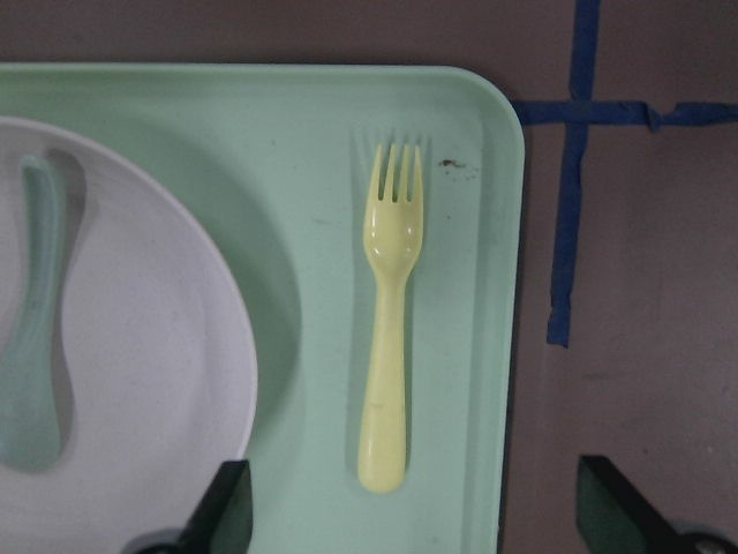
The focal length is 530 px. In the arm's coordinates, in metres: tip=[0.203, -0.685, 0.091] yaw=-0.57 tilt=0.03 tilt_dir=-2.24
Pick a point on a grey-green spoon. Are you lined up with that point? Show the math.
Grey-green spoon: pixel (29, 421)
Going straight down, the gripper lands at: (399, 384)
Error right in the image ≈ -0.170 m
Error up in the image ≈ -0.016 m
Image right, in the arm's axes = (cos(yaw), sin(yaw)) = (cos(-0.57), sin(-0.57)) = (0.842, -0.540)
Image up, in the arm's axes = (-sin(yaw), cos(yaw)) = (0.540, 0.842)
Move = error right * image right + error up * image up = -0.170 * (0.842, -0.540) + (-0.016) * (0.540, 0.842) = (-0.152, 0.078) m
Goal = tip + move = (0.203, -0.685) + (-0.152, 0.078) = (0.051, -0.607) m
Distance to move = sqrt((-0.152)^2 + 0.078^2) = 0.171 m
Lined up (within 0.02 m)? 0.171 >= 0.02, so no
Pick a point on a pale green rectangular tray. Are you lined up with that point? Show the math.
Pale green rectangular tray: pixel (262, 149)
Going straight down, the gripper lands at: (399, 384)
Error right in the image ≈ -0.057 m
Error up in the image ≈ 0.105 m
Image right, in the arm's axes = (cos(yaw), sin(yaw)) = (cos(-0.57), sin(-0.57)) = (0.842, -0.540)
Image up, in the arm's axes = (-sin(yaw), cos(yaw)) = (0.540, 0.842)
Move = error right * image right + error up * image up = -0.057 * (0.842, -0.540) + 0.105 * (0.540, 0.842) = (0.009, 0.119) m
Goal = tip + move = (0.203, -0.685) + (0.009, 0.119) = (0.212, -0.566) m
Distance to move = sqrt(0.009^2 + 0.119^2) = 0.119 m
Lined up (within 0.02 m)? 0.119 >= 0.02, so no
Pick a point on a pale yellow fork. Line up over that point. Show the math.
Pale yellow fork: pixel (393, 222)
Going straight down, the gripper lands at: (399, 384)
Error right in the image ≈ -0.002 m
Error up in the image ≈ 0.072 m
Image right, in the arm's axes = (cos(yaw), sin(yaw)) = (cos(-0.57), sin(-0.57)) = (0.842, -0.540)
Image up, in the arm's axes = (-sin(yaw), cos(yaw)) = (0.540, 0.842)
Move = error right * image right + error up * image up = -0.002 * (0.842, -0.540) + 0.072 * (0.540, 0.842) = (0.037, 0.062) m
Goal = tip + move = (0.203, -0.685) + (0.037, 0.062) = (0.240, -0.623) m
Distance to move = sqrt(0.037^2 + 0.062^2) = 0.072 m
Lined up already (within 0.02 m)? 0.072 >= 0.02, so no
